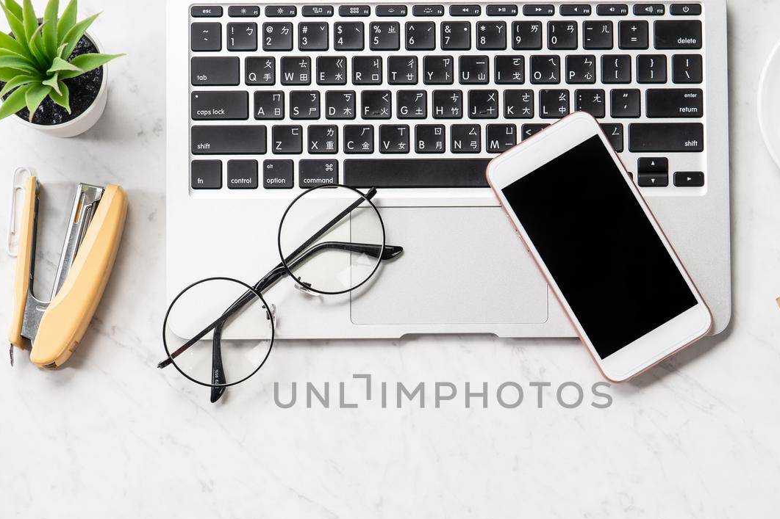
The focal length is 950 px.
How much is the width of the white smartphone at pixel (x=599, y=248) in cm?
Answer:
About 6.3 centimeters
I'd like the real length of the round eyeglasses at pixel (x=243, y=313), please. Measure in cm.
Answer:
About 14.4 centimeters
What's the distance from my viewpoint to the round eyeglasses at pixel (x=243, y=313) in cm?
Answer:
About 50.0 centimeters
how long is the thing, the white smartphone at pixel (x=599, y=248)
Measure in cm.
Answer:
About 13.4 centimeters
